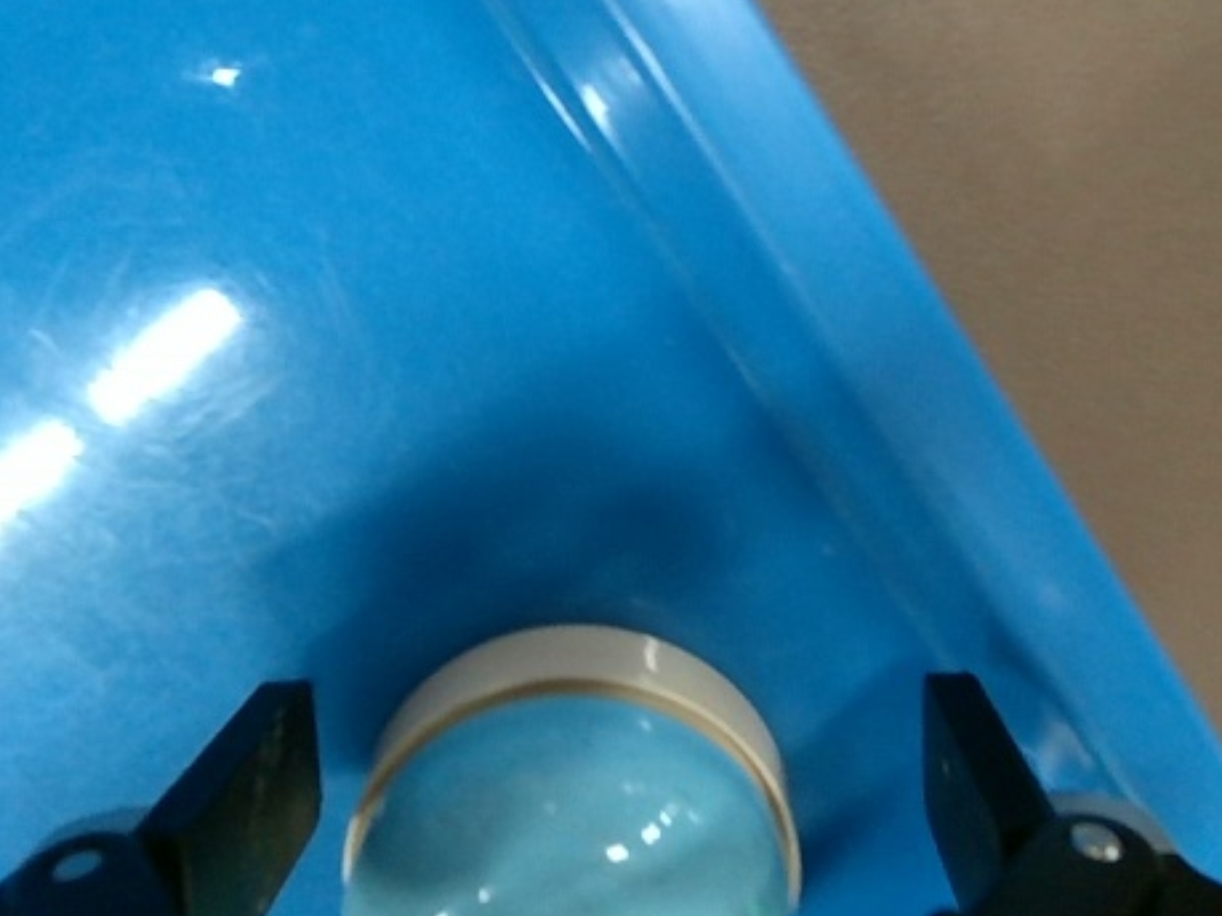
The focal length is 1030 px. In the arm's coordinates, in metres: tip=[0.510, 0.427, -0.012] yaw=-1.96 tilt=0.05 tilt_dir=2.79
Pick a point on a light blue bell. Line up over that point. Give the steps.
Light blue bell: at (579, 810)
Spot straight below the gripper: (620, 696)
Error right in the image ≈ -0.004 m
Error up in the image ≈ 0.004 m
Image right, in the arm's axes = (cos(yaw), sin(yaw)) = (cos(-1.96), sin(-1.96)) = (-0.379, -0.925)
Image up, in the arm's axes = (-sin(yaw), cos(yaw)) = (0.925, -0.379)
Move = error right * image right + error up * image up = -0.004 * (-0.379, -0.925) + 0.004 * (0.925, -0.379) = (0.005, 0.002) m
Goal = tip + move = (0.510, 0.427) + (0.005, 0.002) = (0.515, 0.429) m
Distance to move = sqrt(0.005^2 + 0.002^2) = 0.005 m
Lined up before moving (within 0.02 m)? 0.005 < 0.02, so yes
